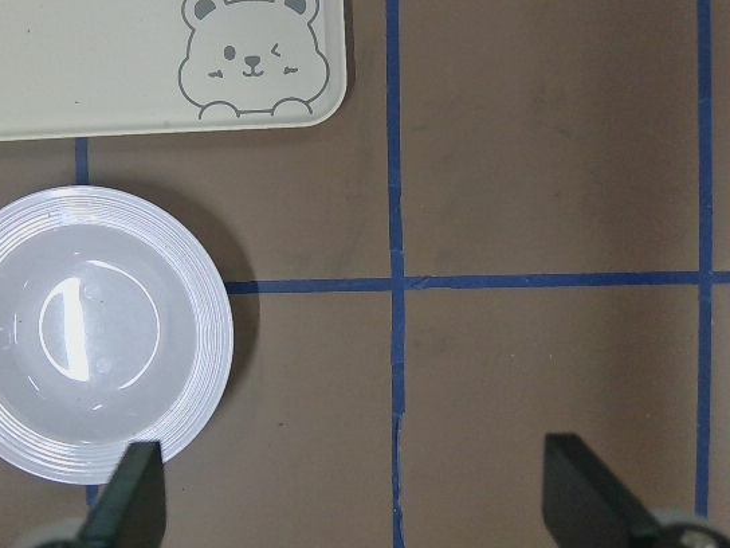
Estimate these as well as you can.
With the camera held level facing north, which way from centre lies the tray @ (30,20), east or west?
west

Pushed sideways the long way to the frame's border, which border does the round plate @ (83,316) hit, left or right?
right

